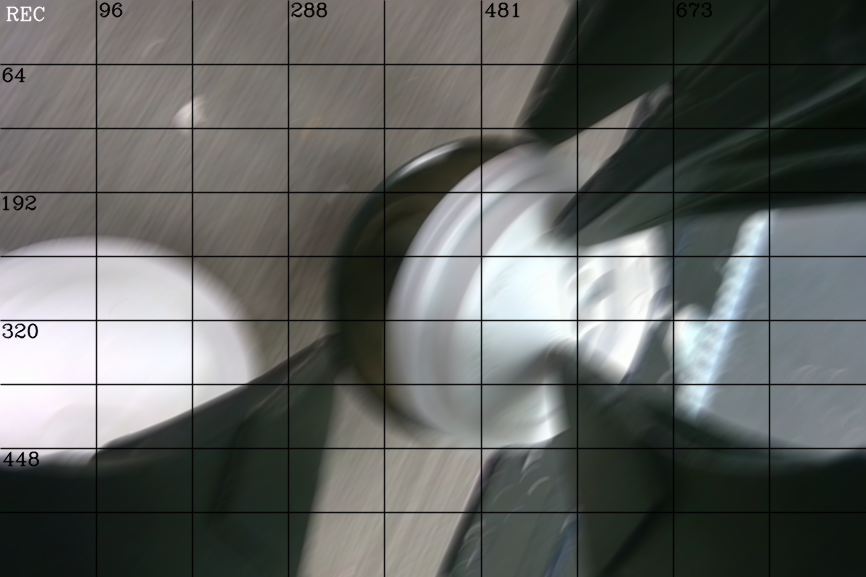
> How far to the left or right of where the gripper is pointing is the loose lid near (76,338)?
It's 112 mm to the left.
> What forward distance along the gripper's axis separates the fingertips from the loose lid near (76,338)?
That'd be 7 mm.
